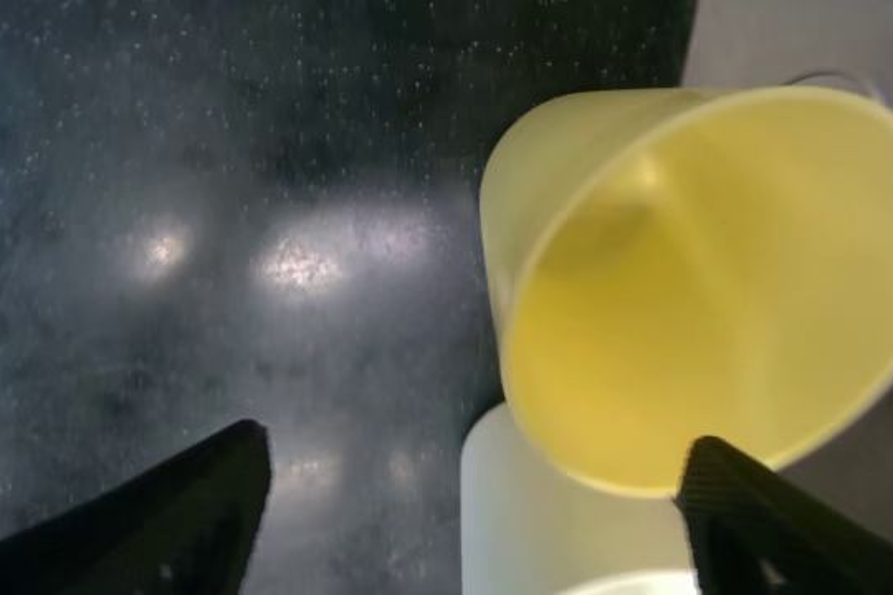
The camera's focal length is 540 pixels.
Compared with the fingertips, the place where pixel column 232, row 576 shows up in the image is lower.
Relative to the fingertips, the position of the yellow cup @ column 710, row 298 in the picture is higher.
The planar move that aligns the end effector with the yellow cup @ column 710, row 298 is 61 millimeters to the right and 16 millimeters up.
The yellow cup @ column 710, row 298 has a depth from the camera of 132 millimeters.
